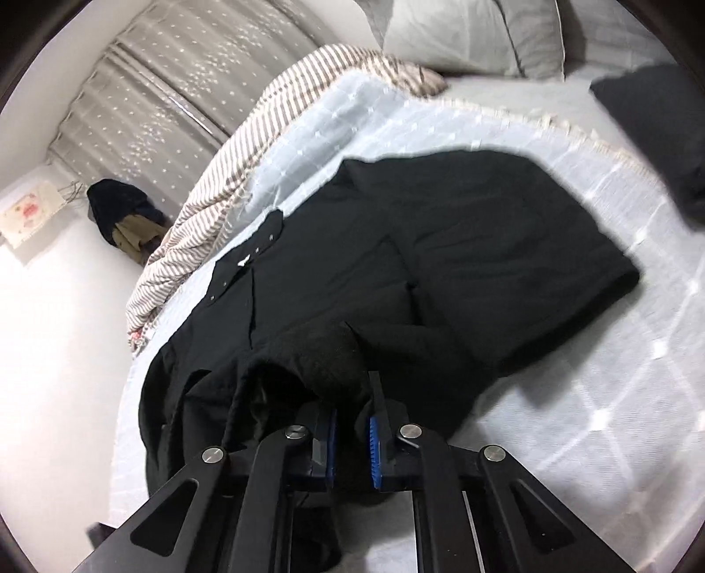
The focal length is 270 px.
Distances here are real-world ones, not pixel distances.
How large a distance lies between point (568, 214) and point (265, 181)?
74.4 cm

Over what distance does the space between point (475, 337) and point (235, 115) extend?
7.635 ft

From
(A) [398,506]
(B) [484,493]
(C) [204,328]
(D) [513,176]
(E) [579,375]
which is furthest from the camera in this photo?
(C) [204,328]

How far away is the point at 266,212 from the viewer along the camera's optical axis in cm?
72.9

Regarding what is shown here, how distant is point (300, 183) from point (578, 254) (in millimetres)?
696

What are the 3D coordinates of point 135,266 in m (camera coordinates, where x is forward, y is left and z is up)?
(1.926, 2.015, 0.393)

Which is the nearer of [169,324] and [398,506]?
[398,506]

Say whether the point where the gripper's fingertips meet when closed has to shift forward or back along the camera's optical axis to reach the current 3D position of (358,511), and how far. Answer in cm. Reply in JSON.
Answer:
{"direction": "forward", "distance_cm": 4.8}

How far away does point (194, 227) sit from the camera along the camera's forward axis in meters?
0.82

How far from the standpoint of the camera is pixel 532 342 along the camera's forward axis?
0.11 meters

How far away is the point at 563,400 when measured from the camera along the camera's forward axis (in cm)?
13.2

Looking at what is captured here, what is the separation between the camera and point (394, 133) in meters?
0.50

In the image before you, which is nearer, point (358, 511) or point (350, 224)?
point (358, 511)

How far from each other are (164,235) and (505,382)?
103.80 inches

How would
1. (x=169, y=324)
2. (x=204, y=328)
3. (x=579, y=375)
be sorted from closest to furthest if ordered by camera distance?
(x=579, y=375)
(x=204, y=328)
(x=169, y=324)

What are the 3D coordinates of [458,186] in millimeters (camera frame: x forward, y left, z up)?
(233, -103, 120)

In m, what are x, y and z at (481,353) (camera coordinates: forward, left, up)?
(0.126, -0.065, -0.022)

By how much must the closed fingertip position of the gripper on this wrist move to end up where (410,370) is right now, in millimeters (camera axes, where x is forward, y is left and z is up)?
(11, -29, 3)

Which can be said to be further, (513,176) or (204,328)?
(204,328)

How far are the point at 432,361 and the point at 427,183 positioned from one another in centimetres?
20.6

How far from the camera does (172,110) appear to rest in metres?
1.36

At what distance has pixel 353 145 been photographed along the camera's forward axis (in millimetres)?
605

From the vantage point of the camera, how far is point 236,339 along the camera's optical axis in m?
0.41

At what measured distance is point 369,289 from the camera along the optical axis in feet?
0.91

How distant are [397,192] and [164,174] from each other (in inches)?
95.04

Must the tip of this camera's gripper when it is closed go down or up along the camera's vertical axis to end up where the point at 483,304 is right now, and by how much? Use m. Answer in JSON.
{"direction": "up", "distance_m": 0.039}

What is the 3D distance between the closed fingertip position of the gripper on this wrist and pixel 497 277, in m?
0.10
